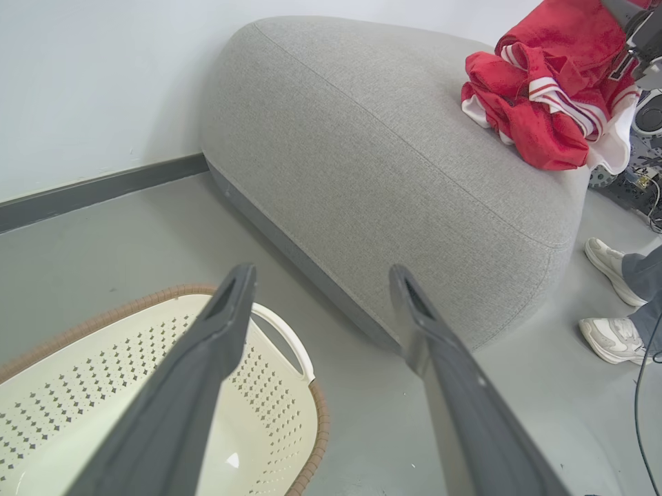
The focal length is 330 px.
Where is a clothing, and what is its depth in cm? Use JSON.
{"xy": [548, 91], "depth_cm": 35.3}
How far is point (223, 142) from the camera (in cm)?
50.0
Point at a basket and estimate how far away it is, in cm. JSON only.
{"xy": [9, 439], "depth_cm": 27.1}
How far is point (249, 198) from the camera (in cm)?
51.6
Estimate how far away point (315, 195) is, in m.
0.441
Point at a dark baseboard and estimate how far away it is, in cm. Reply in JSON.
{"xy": [5, 214], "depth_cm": 43.9}
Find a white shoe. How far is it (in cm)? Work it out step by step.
Pixel: (612, 338)
Edge pixels: (612, 318), (612, 363)
Size in the image = 363 - 318 = 45 px
Physical size ≈ 10.7 cm
Distance = focal length * physical size / size in the image = 330 * 10.7 / 45 = 78.5 cm
